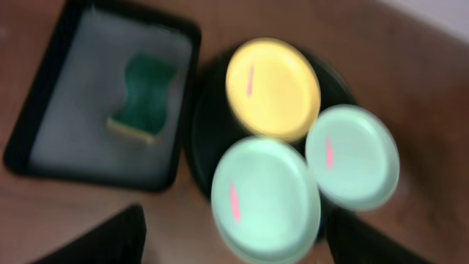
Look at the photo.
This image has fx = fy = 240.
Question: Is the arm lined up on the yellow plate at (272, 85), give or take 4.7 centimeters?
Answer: No.

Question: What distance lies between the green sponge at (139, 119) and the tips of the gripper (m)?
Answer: 0.26 meters.

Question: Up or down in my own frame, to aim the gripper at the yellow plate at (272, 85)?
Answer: Down.

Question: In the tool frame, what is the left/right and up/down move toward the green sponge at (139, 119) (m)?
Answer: Left by 0.13 meters / down by 0.05 meters.

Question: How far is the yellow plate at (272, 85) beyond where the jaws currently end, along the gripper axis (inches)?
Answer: 14 inches.

